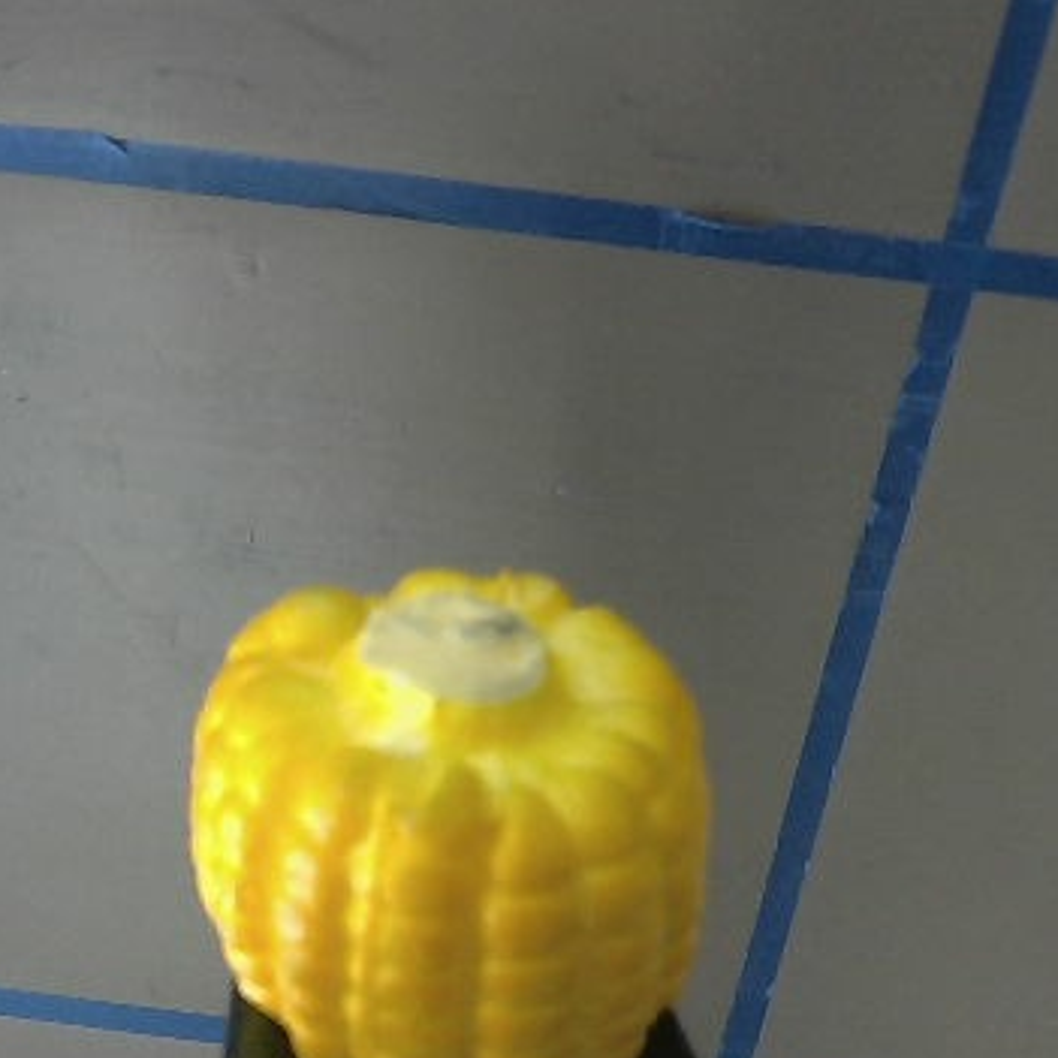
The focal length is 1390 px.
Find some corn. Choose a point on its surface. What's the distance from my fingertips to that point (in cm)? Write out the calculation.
Where the fingertips would meet: pixel (435, 1024), depth ≈ 16.0 cm
Corn: pixel (450, 788), depth ≈ 11.1 cm
Forward = object depth − fingertip depth = 11.1 − 16.0 = -4.9 cm
Right of the fingertips ≈ -0.2 cm
Down from the fingertips ≈ -3.7 cm
Straight-line distance = √(forward² + right² + down²) = √((-4.9)² + (-0.2)² + (-3.7)²) = 6.1 cm
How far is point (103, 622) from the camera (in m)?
0.353
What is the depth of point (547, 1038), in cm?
11.6
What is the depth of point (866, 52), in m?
0.296
